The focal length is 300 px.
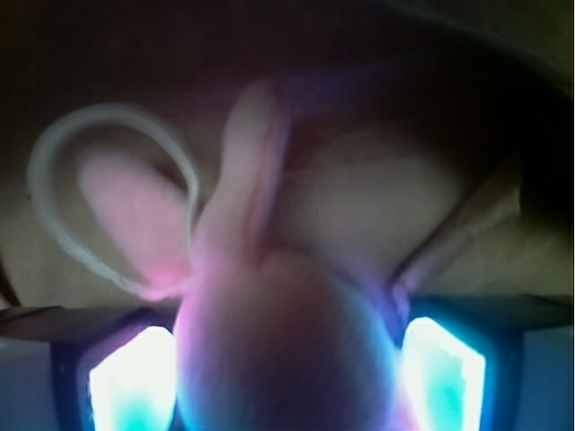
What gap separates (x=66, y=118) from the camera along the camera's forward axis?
72 mm

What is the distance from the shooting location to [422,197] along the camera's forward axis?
72 millimetres

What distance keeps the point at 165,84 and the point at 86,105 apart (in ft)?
0.07

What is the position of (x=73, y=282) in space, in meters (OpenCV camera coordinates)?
(-0.058, 0.018, 0.083)

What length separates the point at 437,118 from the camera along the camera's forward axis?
0.224 feet

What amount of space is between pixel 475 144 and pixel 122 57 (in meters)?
0.09

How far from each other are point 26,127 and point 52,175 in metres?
0.01

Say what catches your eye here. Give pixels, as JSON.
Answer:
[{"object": "pink bunny", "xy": [287, 350]}]

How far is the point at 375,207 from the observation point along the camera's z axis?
0.07m

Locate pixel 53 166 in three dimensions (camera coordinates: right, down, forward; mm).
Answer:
(-59, -14, 75)

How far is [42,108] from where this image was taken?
0.230 feet

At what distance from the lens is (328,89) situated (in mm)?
70

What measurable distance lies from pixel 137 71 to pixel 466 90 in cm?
7.8

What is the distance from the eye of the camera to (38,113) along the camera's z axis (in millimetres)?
71

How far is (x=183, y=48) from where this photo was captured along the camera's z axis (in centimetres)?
6.6
